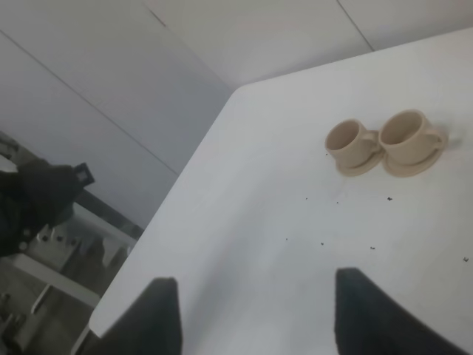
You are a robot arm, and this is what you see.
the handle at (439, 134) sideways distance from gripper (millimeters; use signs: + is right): 230
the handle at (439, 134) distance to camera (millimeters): 500
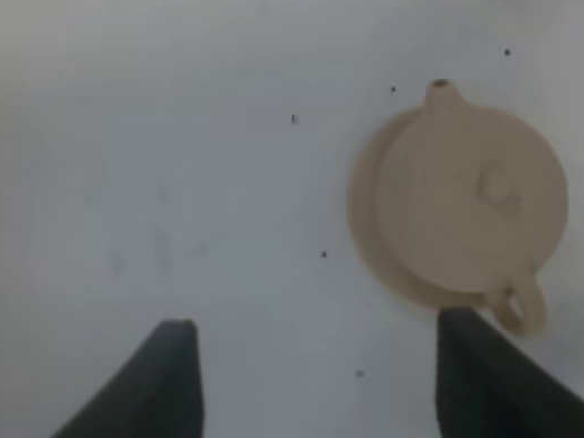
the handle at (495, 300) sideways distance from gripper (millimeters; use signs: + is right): 104
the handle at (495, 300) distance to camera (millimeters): 329
